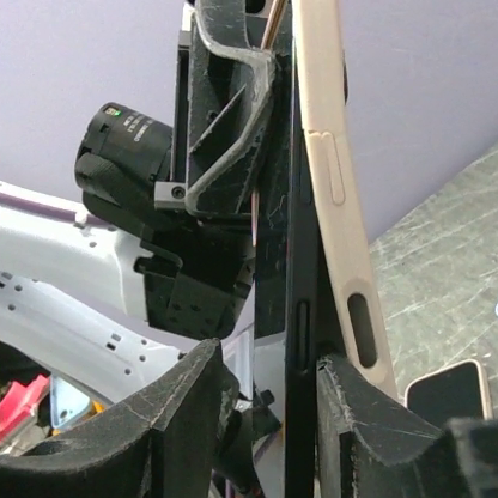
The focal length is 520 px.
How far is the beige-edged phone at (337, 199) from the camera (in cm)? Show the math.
Actual span: about 1.1 cm
Opposite edges: (315, 203), (357, 197)
Apparent span = sqrt((357 - 315)^2 + (203 - 197)^2) = 42 px
Depth = focal length * actual span / apparent span = 520 * 1.1 / 42 = 13.6 cm
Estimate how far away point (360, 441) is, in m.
0.074
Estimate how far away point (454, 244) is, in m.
0.593
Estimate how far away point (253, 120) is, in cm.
14.9
